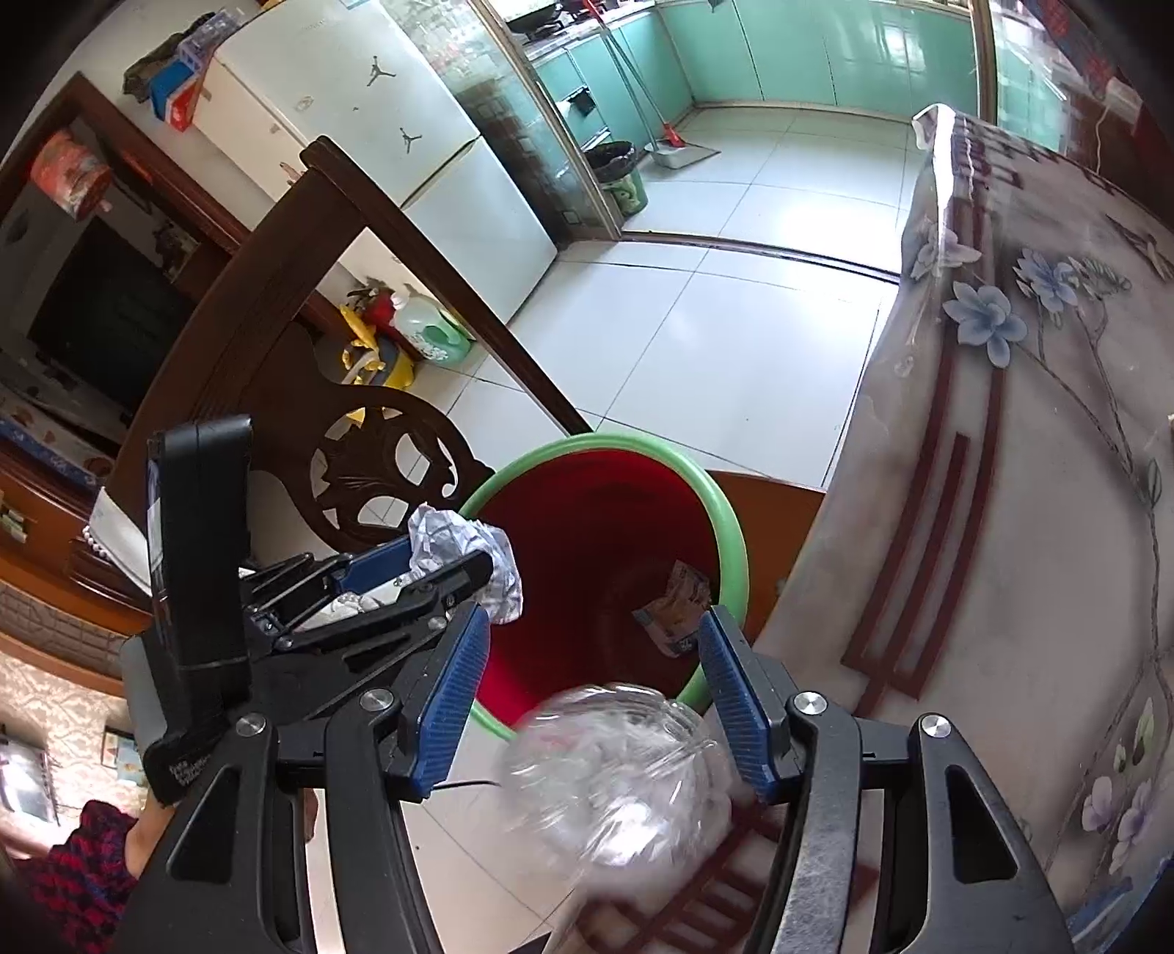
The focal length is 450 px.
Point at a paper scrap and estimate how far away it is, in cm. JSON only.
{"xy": [676, 606], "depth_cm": 49.5}
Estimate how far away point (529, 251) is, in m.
1.488
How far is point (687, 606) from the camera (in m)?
0.490
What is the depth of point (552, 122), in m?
1.089
